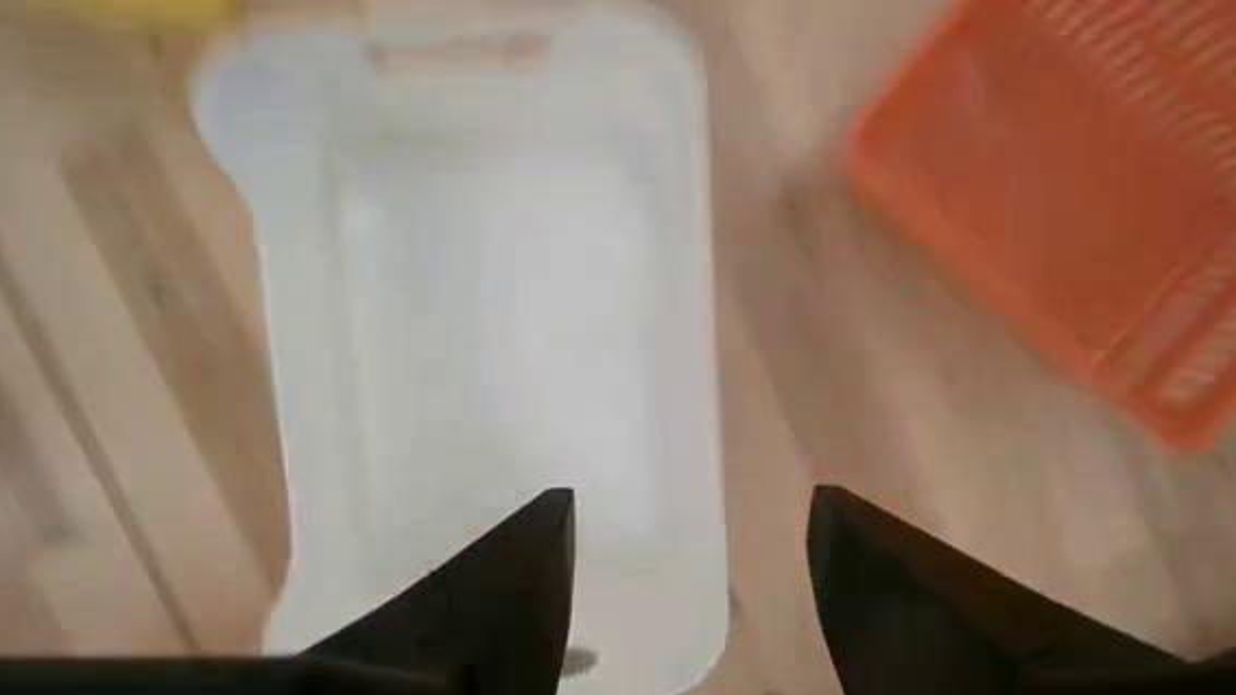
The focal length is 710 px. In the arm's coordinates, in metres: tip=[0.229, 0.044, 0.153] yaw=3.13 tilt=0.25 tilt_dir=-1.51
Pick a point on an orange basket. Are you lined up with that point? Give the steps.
Orange basket: at (1084, 151)
Where the gripper would land: (662, 394)
Gap right in the picture ≈ 0.160 m
Gap up in the picture ≈ 0.093 m
Picture right, in the arm's axes = (cos(yaw), sin(yaw)) = (cos(3.13), sin(3.13)) = (-1.000, 0.012)
Picture up, in the arm's axes = (-sin(yaw), cos(yaw)) = (-0.012, -1.000)
Move = gap right × picture right + gap up × picture up = 0.160 × (-1.000, 0.012) + 0.093 × (-0.012, -1.000) = (-0.161, -0.091) m
Target = tip + move = (0.229, 0.044) + (-0.161, -0.091) = (0.068, -0.047) m
Length of the move = √((-0.161)² + (-0.091)²) = 0.185 m
Lined up (within 0.02 m)? 0.185 ≥ 0.02, so no
